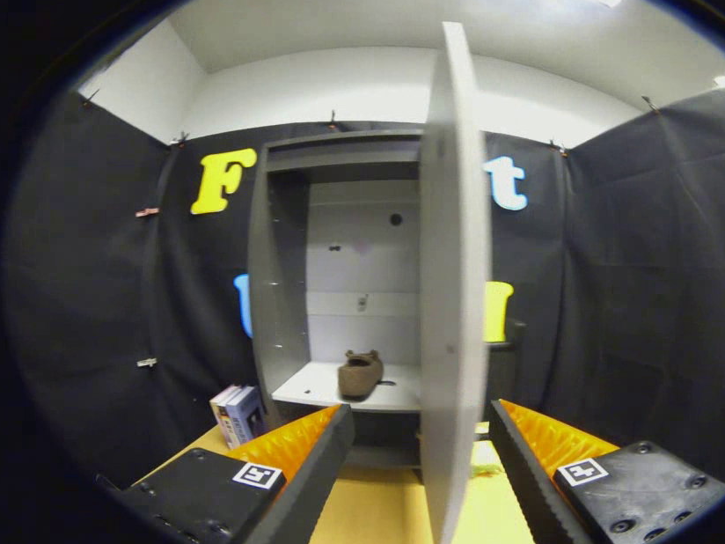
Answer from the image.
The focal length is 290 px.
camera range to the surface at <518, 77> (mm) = 1011
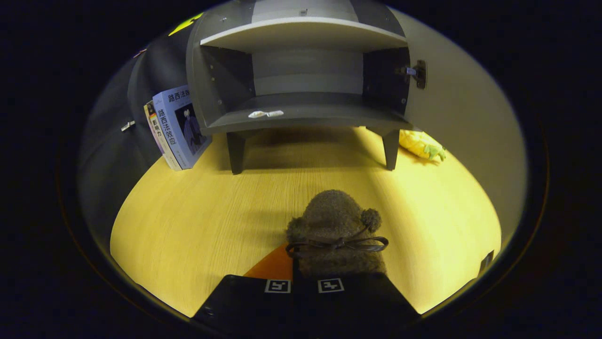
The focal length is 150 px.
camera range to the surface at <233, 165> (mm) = 275
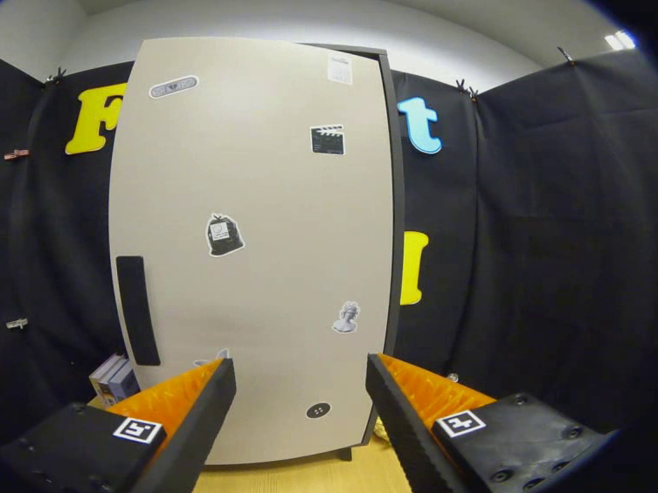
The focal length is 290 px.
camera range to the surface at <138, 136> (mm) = 212
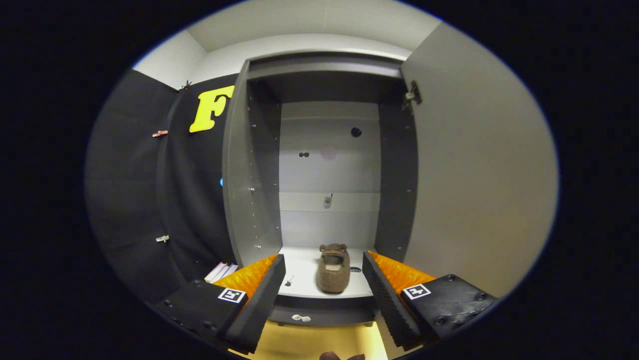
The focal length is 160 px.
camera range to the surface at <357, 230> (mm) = 569
